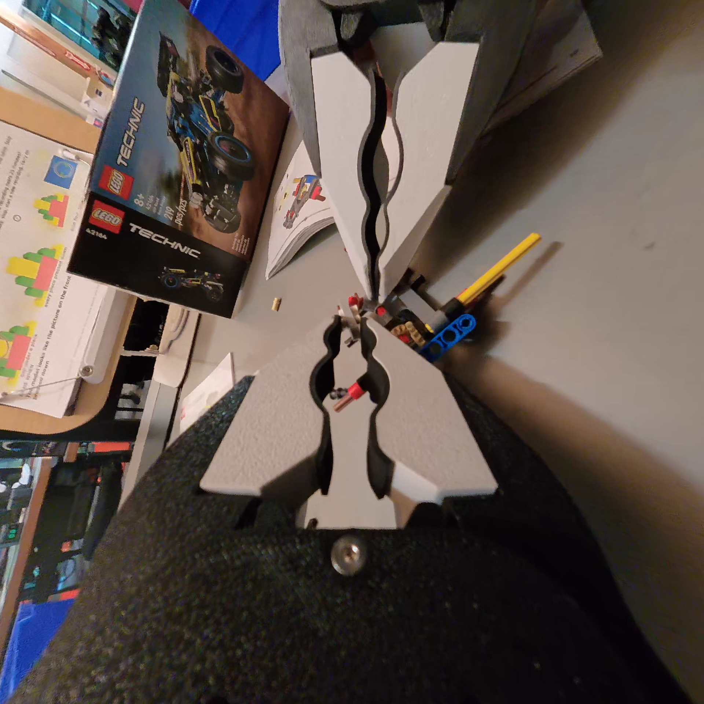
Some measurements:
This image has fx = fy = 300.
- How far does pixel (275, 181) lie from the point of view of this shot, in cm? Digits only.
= 33.6
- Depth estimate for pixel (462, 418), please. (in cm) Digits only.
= 8.2
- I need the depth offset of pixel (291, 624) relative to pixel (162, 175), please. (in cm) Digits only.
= -22.6
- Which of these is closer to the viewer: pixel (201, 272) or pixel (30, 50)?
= pixel (201, 272)
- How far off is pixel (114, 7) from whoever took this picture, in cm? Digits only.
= 414.2
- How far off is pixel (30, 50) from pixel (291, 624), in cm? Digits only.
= 746.8
